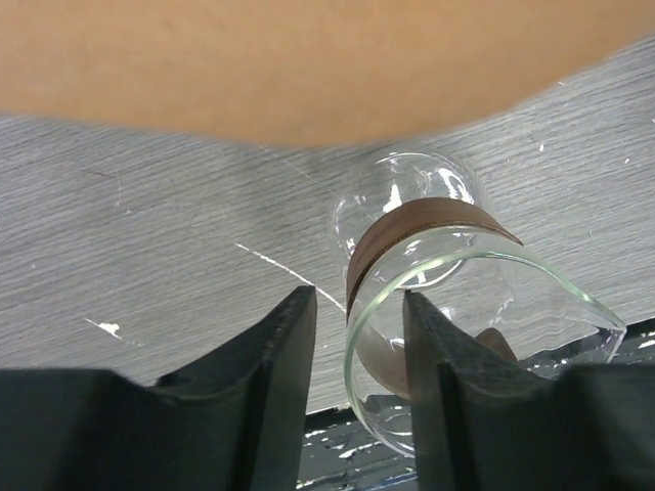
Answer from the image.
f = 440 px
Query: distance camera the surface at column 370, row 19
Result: Roughly 21.0 cm
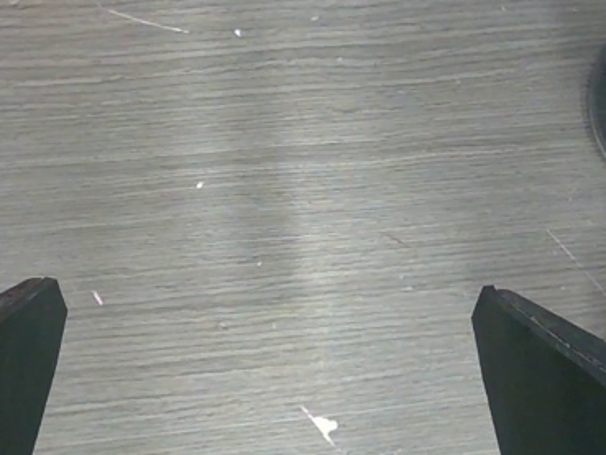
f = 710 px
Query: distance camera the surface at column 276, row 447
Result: Roughly 33.5 cm
